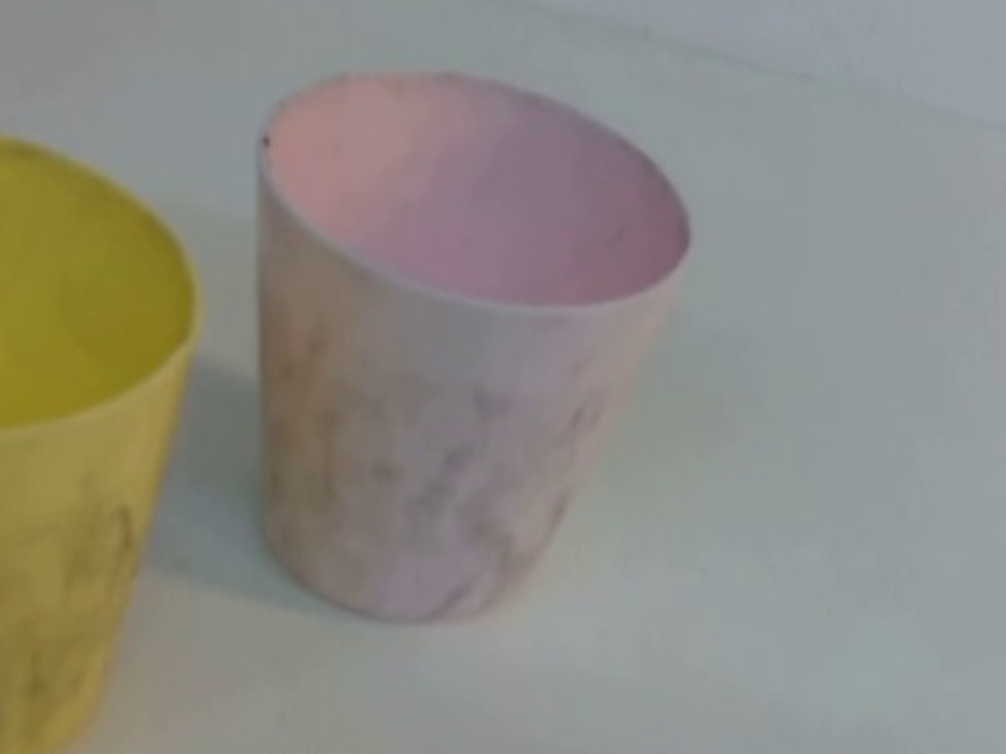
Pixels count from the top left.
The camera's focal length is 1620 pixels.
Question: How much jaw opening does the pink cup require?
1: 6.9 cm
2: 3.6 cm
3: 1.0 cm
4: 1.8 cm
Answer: 1

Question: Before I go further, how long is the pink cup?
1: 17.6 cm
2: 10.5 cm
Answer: 2

